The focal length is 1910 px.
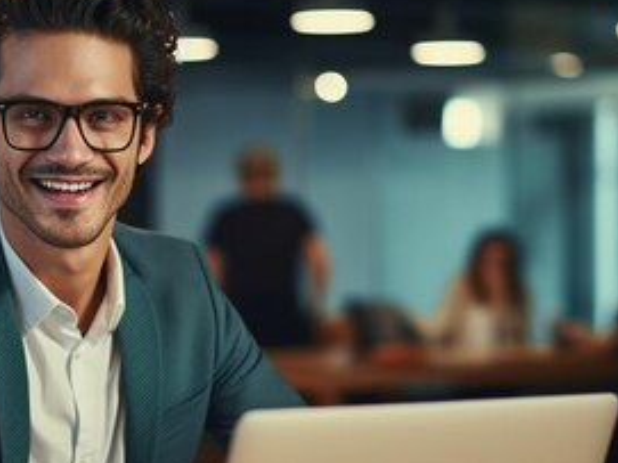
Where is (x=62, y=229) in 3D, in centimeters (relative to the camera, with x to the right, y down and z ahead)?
(-28, 0, 218)

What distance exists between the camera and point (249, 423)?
1474mm

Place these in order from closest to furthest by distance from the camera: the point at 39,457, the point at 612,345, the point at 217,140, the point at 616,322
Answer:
the point at 39,457 → the point at 612,345 → the point at 616,322 → the point at 217,140

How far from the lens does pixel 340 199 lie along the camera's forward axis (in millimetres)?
13619

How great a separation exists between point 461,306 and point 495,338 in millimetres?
1081

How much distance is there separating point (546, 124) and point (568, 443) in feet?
33.7

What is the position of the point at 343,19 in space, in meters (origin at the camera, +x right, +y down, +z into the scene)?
(0.18, -1.11, 10.08)

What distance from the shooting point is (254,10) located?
55.3ft

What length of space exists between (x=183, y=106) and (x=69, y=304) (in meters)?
14.5

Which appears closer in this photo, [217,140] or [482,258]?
[482,258]

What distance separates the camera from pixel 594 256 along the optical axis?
1179cm

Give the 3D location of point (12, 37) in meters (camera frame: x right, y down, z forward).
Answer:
(-0.34, -0.22, 2.20)

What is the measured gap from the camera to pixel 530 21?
40.0 ft

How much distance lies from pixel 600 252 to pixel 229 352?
372 inches

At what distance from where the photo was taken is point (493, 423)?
1.67 meters

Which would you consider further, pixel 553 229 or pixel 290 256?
pixel 553 229

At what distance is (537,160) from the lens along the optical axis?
39.2 feet

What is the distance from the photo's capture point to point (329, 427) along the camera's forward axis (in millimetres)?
1531

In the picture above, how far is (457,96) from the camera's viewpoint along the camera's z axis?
1249 cm

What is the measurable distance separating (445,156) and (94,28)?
10300mm

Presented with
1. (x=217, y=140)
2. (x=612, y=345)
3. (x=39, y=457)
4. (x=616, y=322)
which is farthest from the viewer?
(x=217, y=140)

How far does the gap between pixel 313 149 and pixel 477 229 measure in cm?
201
